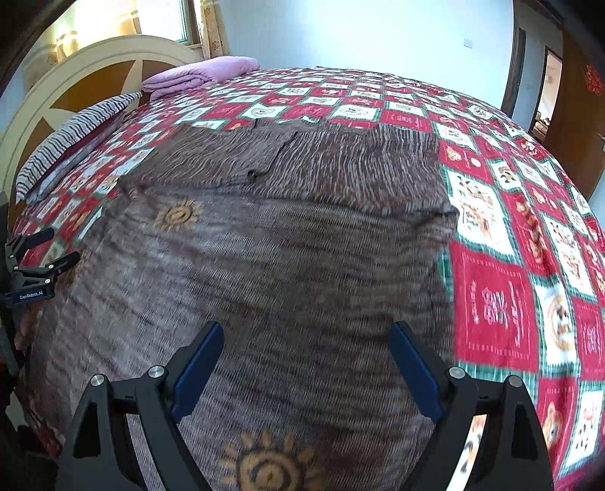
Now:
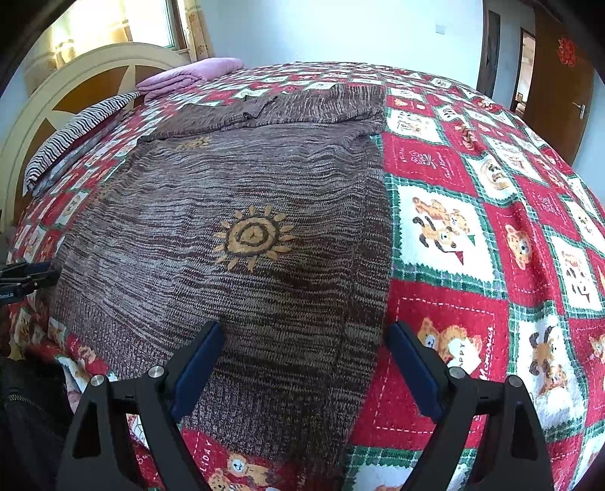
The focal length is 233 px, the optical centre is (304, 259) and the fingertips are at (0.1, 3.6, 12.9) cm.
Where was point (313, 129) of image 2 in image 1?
[357, 233]
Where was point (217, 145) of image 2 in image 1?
[209, 232]
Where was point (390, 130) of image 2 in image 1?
[458, 234]
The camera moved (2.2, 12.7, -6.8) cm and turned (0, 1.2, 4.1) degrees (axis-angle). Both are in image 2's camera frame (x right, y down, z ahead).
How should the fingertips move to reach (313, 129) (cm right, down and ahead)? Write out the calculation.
Match in image 1: (357, 233)
Lens distortion: too large to triangulate
Depth by eye ≈ 23.7 cm
Right of the camera ≈ 1.0 cm
Down from the camera ≈ -14.9 cm
From the fingertips = (right, down, depth) − fingertips = (1.0, -14.9, 23.7) − (0.1, 3.6, 12.9) = (0.9, -18.5, 10.8) cm
If I closed now, would that point be between the fingertips? no
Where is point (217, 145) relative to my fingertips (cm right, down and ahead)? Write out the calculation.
Match in image 1: (209, 232)
Lens distortion: too large to triangulate
Depth by eye ≈ 25.3 cm
Right of the camera ≈ -10.9 cm
Down from the camera ≈ -14.4 cm
From the fingertips = (right, down, depth) − fingertips = (-10.9, -14.4, 25.3) − (0.1, 3.6, 12.9) = (-11.0, -18.0, 12.4) cm
If I closed now, would that point be between the fingertips? no
